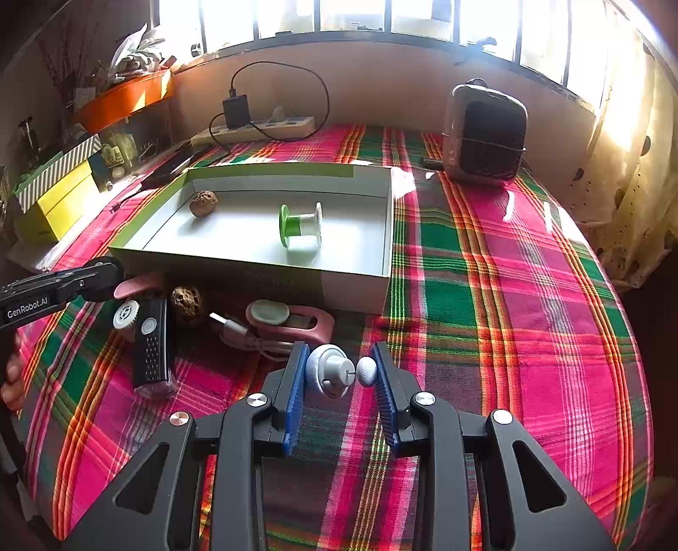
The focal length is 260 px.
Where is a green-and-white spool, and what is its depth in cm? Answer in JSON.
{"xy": [293, 224], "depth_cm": 18.8}
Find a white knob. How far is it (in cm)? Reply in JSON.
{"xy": [365, 370], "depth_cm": 10.2}
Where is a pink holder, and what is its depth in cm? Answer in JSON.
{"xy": [318, 335], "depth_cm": 13.4}
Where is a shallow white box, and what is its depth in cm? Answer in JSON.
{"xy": [232, 249], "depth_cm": 20.7}
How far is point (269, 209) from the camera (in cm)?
24.5
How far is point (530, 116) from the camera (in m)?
0.359
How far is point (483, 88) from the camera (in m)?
0.209
